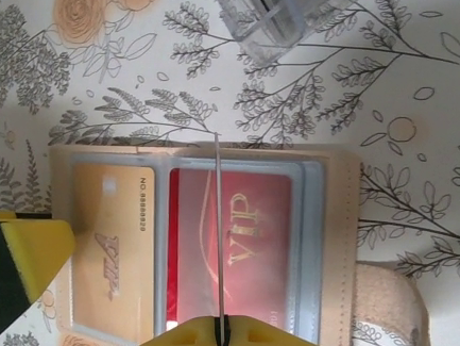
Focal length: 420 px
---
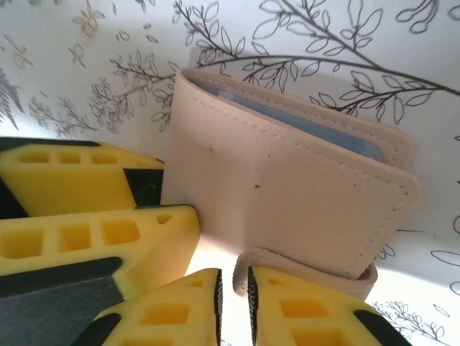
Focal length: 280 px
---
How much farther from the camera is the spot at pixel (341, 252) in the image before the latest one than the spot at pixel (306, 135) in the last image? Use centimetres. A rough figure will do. 8
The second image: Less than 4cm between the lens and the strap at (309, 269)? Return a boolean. False
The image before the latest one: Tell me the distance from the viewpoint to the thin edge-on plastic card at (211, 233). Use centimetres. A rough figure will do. 17
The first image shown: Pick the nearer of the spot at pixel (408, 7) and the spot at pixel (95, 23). spot at pixel (408, 7)
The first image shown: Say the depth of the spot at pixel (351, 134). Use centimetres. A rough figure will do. 15
